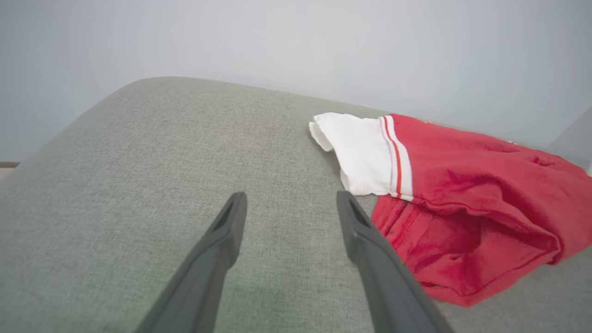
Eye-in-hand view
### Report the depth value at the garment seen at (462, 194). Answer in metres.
approx. 0.196 metres

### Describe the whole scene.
A gray, textured surface with a rounded corner fills most of the view, with a pale wall behind it. A crumpled red cloth with a white band and a thin red stripe lies on the right. Two dark gripper fingers reach in from the bottom.

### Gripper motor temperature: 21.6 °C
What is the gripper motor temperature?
21.6 °C

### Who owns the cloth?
Can't tell from the photo.

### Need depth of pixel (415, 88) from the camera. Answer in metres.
approx. 0.505 metres

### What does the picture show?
A crumpled red and white piece of fabric lies on a gray surface in front of two dark gripper fingers.

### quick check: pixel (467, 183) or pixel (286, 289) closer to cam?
pixel (286, 289)

